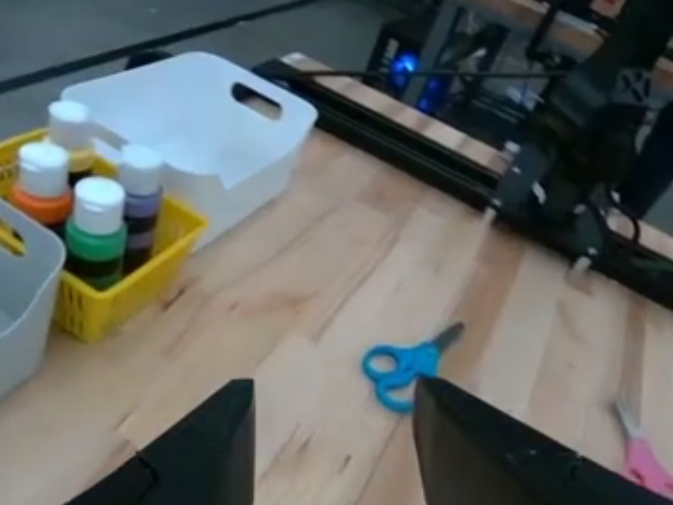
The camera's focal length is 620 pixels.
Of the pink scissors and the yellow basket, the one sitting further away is the pink scissors.
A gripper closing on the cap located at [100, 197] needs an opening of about 0.026 metres.
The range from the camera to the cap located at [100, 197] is 0.336 metres.
